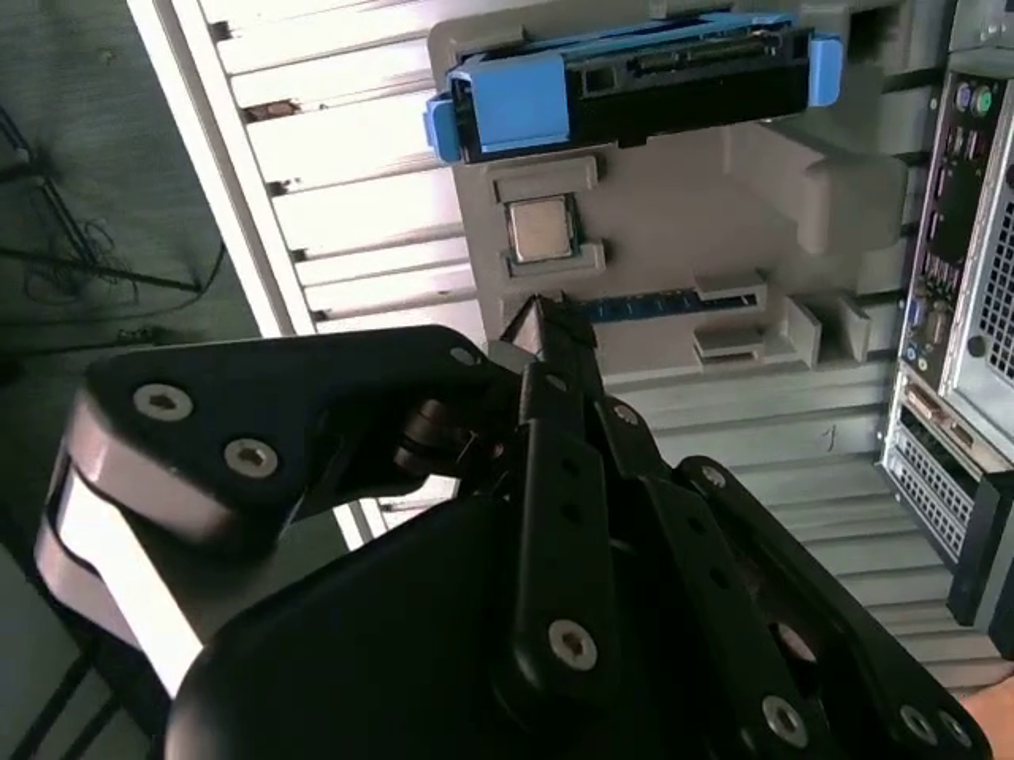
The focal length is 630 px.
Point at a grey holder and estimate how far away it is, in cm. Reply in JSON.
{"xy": [699, 208], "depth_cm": 34.1}
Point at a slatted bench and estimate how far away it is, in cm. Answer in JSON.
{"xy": [347, 174], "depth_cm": 34.9}
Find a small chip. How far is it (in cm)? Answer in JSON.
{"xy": [541, 230], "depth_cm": 34.2}
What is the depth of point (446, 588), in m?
0.073
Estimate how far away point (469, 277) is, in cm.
37.6
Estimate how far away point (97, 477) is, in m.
0.070
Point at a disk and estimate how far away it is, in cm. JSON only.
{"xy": [632, 79], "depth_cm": 17.7}
